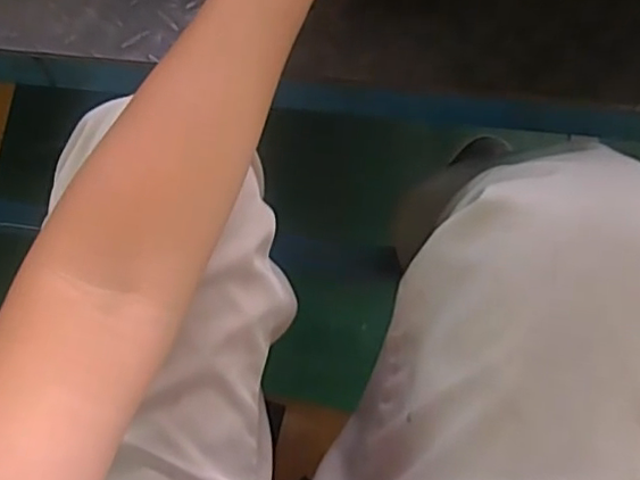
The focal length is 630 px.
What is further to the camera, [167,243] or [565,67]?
[565,67]

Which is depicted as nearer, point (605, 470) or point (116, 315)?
point (116, 315)

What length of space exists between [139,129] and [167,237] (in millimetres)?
51

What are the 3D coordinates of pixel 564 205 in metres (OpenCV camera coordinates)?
(0.121, -0.020, 0.368)

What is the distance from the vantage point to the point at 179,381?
1.103 feet

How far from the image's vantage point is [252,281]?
359 mm

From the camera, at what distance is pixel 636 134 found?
1.524 feet

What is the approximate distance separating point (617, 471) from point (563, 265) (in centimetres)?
10.3

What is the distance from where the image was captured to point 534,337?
1.203 feet

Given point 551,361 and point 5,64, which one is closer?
point 551,361

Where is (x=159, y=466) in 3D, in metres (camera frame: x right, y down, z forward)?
(-0.090, 0.124, 0.344)

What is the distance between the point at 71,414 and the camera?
0.696 feet

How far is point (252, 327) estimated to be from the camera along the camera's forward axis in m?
0.364

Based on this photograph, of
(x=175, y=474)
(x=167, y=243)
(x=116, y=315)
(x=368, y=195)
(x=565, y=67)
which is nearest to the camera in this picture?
(x=116, y=315)

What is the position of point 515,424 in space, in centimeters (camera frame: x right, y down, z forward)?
(9.5, 9.5, 36.9)

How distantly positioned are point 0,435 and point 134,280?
3.18 inches

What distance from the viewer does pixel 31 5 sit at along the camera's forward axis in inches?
16.31

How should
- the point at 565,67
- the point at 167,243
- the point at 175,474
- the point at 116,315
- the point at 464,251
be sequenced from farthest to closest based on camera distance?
the point at 565,67 > the point at 464,251 > the point at 175,474 > the point at 167,243 > the point at 116,315

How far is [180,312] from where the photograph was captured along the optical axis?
27.8cm

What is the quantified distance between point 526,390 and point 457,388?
37 mm

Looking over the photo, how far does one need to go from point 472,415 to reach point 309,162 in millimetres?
506

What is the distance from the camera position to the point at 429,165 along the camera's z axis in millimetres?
827

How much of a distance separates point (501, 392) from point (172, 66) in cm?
24.5
